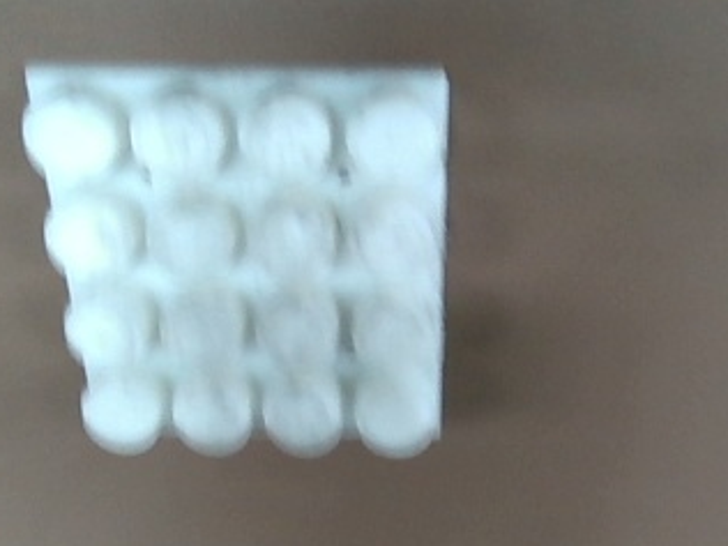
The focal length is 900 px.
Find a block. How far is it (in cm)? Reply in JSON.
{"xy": [245, 224], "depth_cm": 28.2}
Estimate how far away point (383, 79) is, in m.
0.272
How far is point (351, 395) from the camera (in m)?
0.310
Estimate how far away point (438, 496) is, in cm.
35.3
